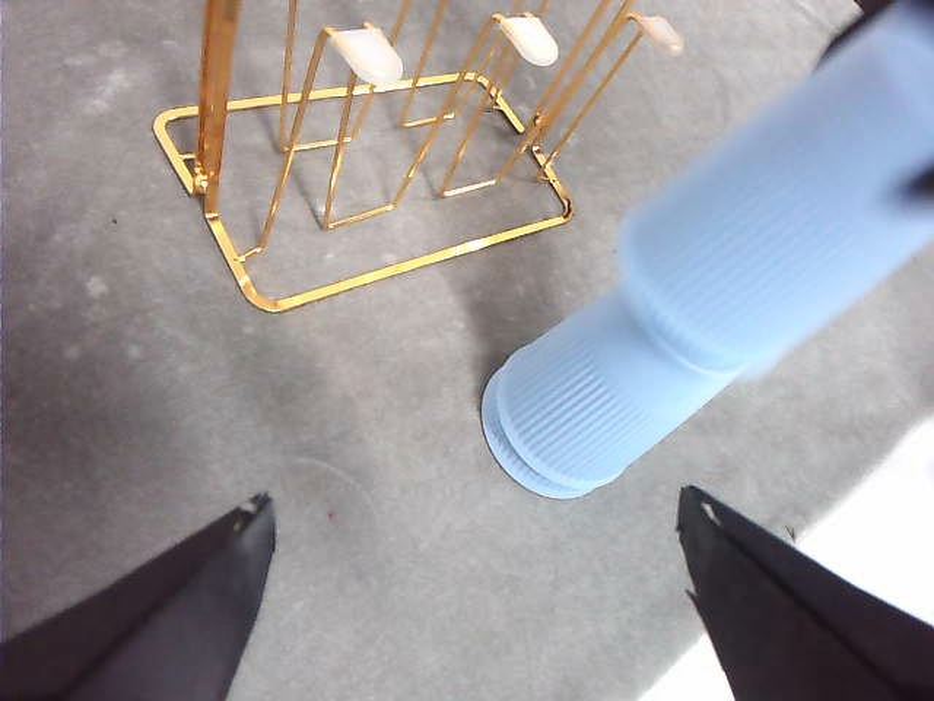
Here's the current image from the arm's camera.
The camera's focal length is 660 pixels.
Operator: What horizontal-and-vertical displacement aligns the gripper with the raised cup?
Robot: 9.4 centimeters right; 3.3 centimeters up
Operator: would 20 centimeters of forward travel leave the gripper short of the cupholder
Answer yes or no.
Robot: yes
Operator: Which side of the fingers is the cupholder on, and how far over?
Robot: 5.6 centimeters left
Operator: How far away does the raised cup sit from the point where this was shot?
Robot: 20.4 centimeters
